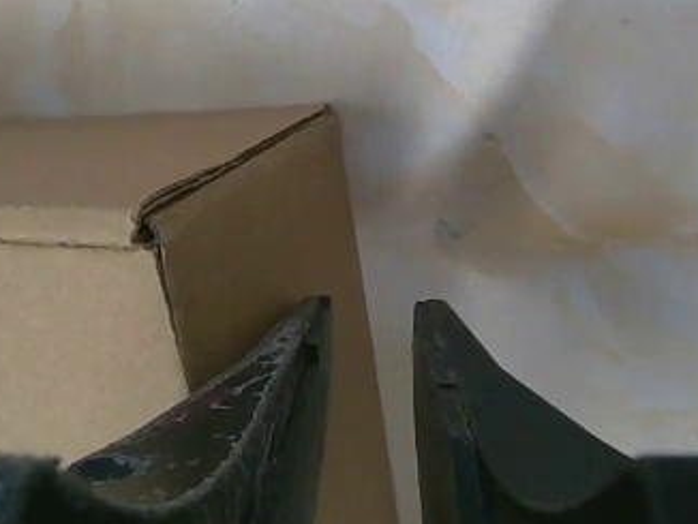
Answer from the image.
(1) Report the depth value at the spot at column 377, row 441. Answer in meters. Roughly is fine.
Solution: About 0.18m
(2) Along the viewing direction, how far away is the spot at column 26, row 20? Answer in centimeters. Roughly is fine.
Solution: About 18cm
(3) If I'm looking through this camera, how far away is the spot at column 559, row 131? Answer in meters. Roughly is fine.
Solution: About 0.14m
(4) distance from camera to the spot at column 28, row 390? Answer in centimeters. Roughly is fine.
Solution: About 13cm
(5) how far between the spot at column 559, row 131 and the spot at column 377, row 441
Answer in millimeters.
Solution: About 76mm
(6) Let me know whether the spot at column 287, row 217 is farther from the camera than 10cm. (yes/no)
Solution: Yes
